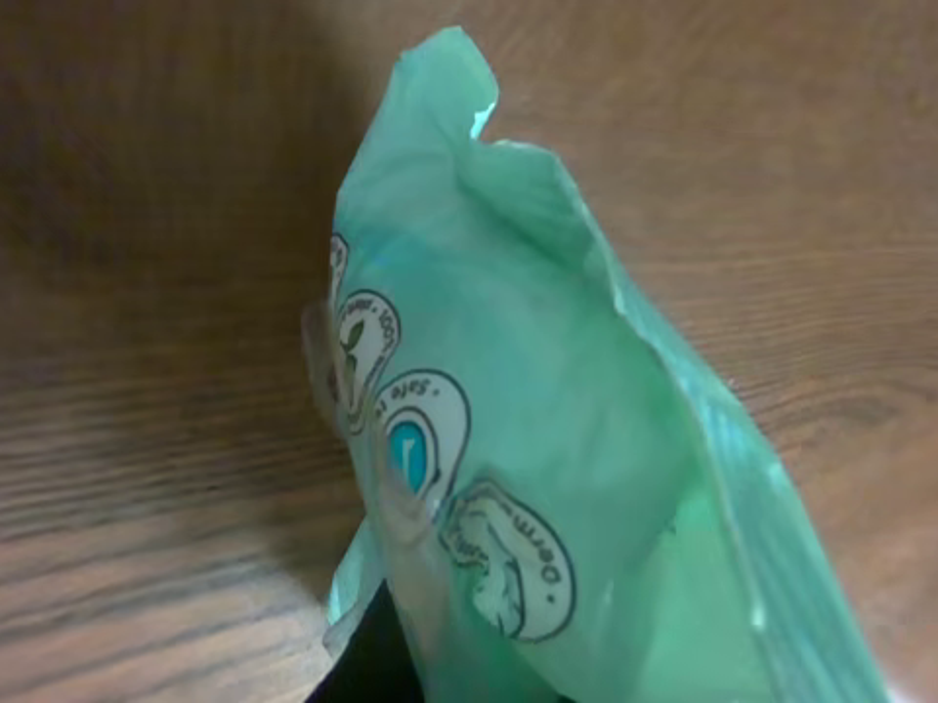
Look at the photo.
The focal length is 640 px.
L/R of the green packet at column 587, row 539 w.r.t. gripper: right
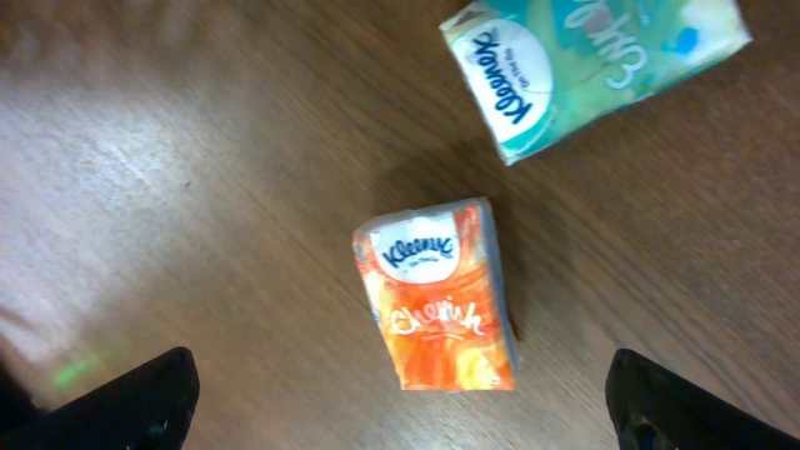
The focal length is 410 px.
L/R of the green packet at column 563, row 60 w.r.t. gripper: right
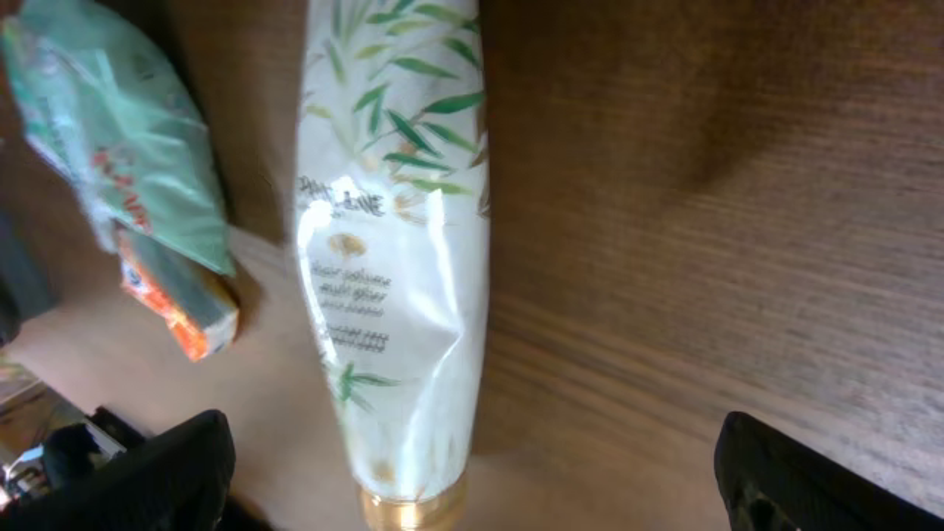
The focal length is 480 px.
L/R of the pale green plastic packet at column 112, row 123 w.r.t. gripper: left
